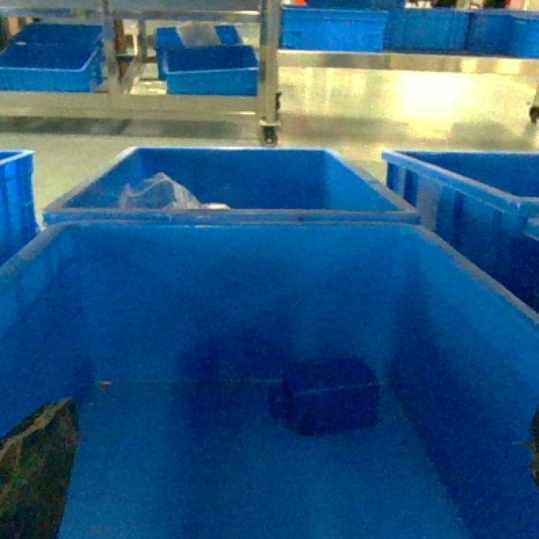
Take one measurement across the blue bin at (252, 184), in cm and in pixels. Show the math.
Physical span ≈ 34.3 cm
Opposite edges: (79, 186), (383, 184)
Span in pixels = √((383 - 79)² + (186 - 184)²) = 304 px
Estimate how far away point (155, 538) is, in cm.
36.0
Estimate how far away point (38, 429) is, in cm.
8.5
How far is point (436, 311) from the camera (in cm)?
41.2
